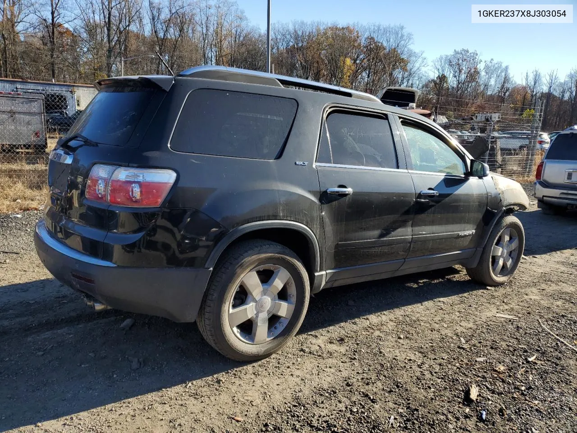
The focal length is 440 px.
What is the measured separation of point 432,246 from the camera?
4.09m

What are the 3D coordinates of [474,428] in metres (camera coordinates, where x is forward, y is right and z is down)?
(2.52, 1.07, 1.22)

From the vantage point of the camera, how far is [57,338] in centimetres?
326

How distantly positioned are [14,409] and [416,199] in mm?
3245

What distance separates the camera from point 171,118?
108 inches

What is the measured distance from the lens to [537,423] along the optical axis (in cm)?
259

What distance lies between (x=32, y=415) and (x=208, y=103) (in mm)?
2115

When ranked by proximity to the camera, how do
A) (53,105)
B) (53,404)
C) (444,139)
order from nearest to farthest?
(53,404) < (444,139) < (53,105)

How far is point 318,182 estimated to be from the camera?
3.21 m

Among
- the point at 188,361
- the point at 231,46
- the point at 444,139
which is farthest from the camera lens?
the point at 231,46

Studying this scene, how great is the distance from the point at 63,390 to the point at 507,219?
4431mm

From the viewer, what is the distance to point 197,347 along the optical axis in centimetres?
328

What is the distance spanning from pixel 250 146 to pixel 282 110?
423 mm

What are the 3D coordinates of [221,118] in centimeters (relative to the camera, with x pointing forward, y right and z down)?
(291, -45, -65)

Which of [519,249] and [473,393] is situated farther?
[519,249]

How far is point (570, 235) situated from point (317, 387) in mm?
6789

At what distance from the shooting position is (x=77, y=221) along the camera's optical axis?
2.80 meters

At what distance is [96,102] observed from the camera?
3260 millimetres

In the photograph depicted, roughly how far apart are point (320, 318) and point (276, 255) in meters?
1.12

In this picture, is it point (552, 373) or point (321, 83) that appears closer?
point (552, 373)

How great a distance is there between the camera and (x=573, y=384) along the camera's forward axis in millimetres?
2986

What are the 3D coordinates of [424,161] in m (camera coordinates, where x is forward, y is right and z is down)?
(4.10, 1.27, -0.52)
